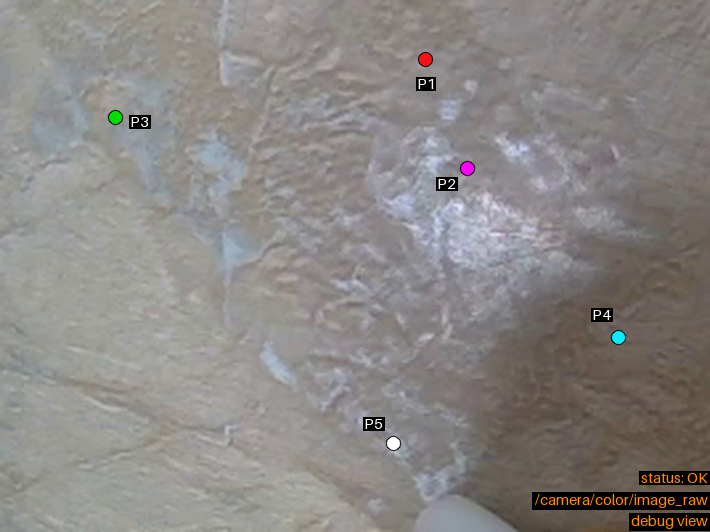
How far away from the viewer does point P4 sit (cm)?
about 8.4 centimeters
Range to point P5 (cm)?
about 10.1 centimeters
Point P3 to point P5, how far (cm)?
about 4.3 centimeters
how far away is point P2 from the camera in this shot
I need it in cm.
about 8.7 centimeters
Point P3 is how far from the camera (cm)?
about 10.7 centimeters
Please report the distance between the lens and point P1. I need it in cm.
about 8.6 centimeters
